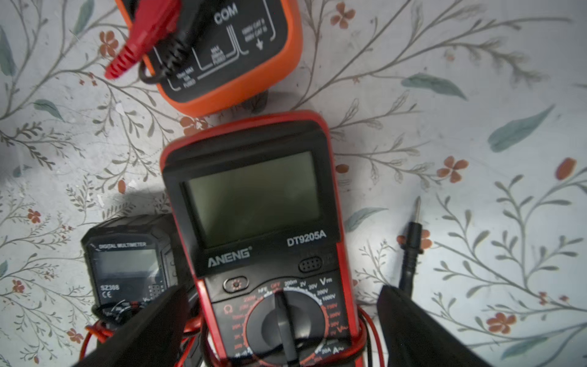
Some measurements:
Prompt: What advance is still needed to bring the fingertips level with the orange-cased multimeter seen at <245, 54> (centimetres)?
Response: 4.7 cm along the approach axis.

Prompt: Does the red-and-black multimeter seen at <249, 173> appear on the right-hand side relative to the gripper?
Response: No.

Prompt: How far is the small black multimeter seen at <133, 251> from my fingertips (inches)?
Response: I estimate 4.4 in.

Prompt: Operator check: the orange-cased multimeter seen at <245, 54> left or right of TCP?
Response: The orange-cased multimeter seen at <245, 54>? left.

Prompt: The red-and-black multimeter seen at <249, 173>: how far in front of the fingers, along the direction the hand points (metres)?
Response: 0.030 m from the fingertips.

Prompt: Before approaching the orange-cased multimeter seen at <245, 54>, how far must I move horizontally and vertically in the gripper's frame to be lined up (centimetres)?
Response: To line the gripper up with the orange-cased multimeter seen at <245, 54> in its own frame, it should move 1.9 cm to the left and 9.4 cm up.

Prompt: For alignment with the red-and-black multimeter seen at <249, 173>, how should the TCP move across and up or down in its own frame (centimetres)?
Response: You'd move 1.9 cm to the left and 4.5 cm up.

